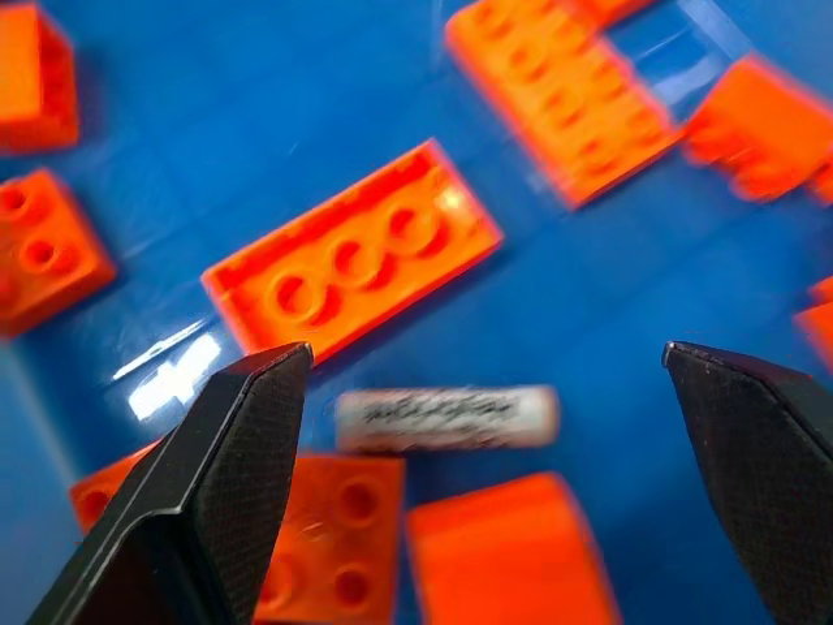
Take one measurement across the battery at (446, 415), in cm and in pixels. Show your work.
Actual span ~ 1.3 cm
Endpoints: (446, 389), (448, 448)
Span in pixels = sqrt((448 - 446)**2 + (448 - 389)**2) = 59 px
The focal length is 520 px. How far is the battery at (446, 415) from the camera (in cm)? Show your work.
Distance = focal length * actual span / span in pixels = 520 * 1.3 / 59 = 11.5 cm
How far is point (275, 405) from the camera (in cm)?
8.0
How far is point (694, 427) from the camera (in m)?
0.091
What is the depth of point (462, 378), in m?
0.122
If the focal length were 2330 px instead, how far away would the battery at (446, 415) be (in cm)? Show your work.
Distance = focal length * actual span / span in pixels = 2330 * 1.3 / 59 = 51.3 cm
